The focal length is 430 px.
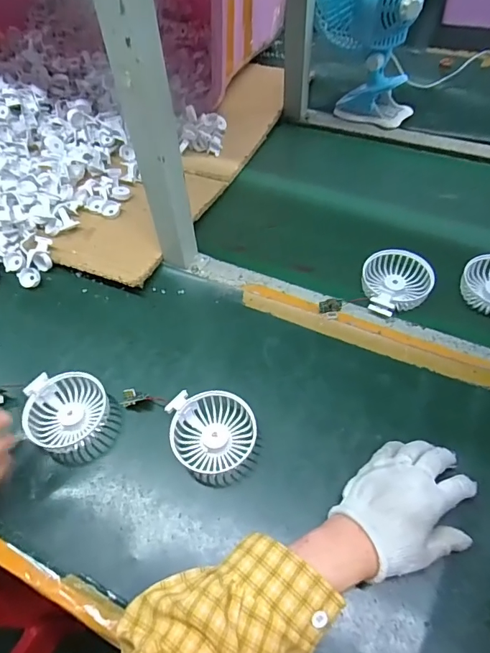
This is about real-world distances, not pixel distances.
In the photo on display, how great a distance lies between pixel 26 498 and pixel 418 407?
0.427 meters

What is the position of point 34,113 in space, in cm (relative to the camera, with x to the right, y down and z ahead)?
(-38.0, -38.5, 77.5)

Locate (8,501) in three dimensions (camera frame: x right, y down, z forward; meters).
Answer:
(-0.246, 0.183, 0.450)

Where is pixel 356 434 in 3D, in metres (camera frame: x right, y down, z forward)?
(0.122, 0.118, 0.473)

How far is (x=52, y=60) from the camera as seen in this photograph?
79.7 centimetres

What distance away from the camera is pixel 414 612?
1.235 feet

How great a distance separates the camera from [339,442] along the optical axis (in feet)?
1.542

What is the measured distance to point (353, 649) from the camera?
36.6 centimetres

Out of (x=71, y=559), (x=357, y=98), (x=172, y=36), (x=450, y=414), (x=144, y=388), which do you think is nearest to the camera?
(x=71, y=559)

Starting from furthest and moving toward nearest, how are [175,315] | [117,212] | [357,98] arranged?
1. [357,98]
2. [117,212]
3. [175,315]

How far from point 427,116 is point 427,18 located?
6.095 feet

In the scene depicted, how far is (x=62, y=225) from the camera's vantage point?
0.646 m

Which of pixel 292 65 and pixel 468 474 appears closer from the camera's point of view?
pixel 468 474

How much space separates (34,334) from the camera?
0.580 meters

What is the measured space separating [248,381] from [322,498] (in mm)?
154

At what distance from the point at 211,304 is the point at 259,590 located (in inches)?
13.49

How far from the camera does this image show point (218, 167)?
2.386ft

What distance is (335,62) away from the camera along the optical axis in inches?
38.51

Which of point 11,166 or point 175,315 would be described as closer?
point 175,315

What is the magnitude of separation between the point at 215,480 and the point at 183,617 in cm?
14.6

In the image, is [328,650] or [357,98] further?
[357,98]

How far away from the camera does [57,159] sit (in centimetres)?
72.7

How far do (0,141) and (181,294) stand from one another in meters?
0.436
